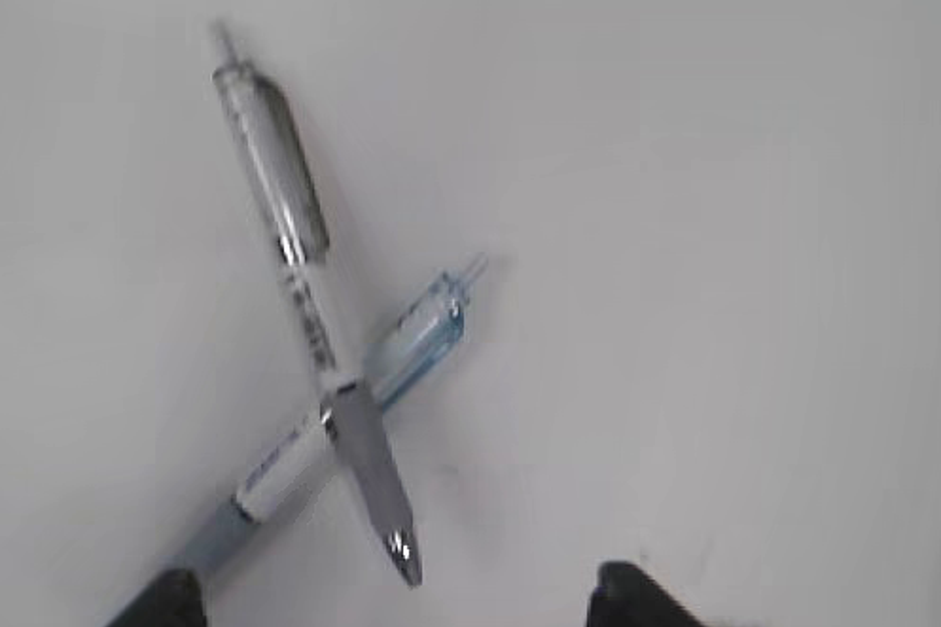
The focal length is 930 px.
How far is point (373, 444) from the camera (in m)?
0.248
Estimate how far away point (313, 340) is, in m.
0.239
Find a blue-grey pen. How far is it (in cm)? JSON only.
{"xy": [256, 107], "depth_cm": 23.5}
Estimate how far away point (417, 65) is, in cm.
24.4
